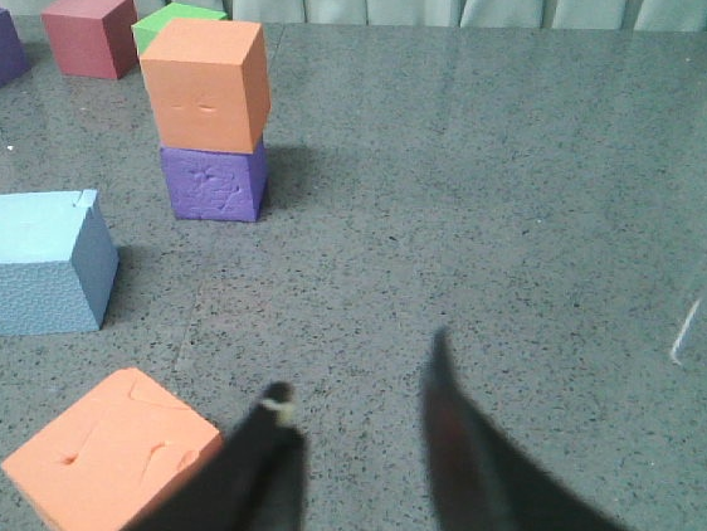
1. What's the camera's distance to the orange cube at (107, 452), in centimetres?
24.8 centimetres
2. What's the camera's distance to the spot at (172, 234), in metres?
0.433 metres
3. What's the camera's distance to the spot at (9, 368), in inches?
13.9 inches
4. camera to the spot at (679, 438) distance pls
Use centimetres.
32.3 centimetres
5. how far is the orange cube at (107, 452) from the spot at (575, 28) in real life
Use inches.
25.6 inches
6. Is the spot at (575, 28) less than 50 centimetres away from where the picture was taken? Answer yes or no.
no
